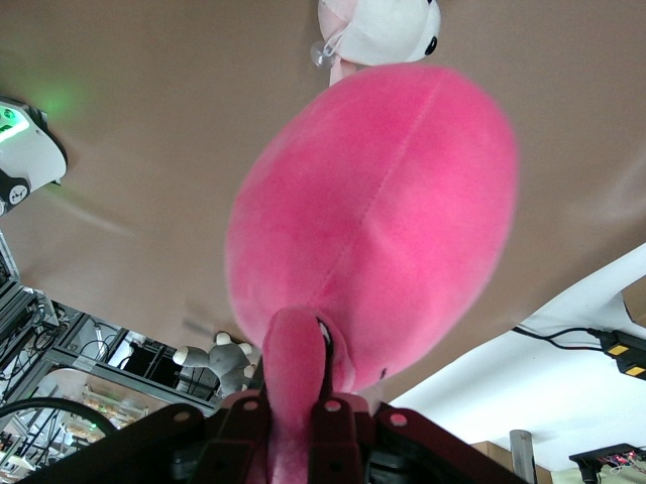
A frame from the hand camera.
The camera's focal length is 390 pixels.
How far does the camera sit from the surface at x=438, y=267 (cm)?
Looks like 18.6 cm.
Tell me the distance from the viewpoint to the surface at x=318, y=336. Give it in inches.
The camera is 5.2 in from the surface at x=318, y=336.
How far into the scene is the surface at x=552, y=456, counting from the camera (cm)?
Maybe 126.4 cm.
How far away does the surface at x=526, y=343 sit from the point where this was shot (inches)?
Maybe 33.8 in.
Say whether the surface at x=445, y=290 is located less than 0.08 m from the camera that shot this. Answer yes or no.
no
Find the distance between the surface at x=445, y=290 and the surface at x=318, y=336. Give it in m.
Approximately 0.084 m.
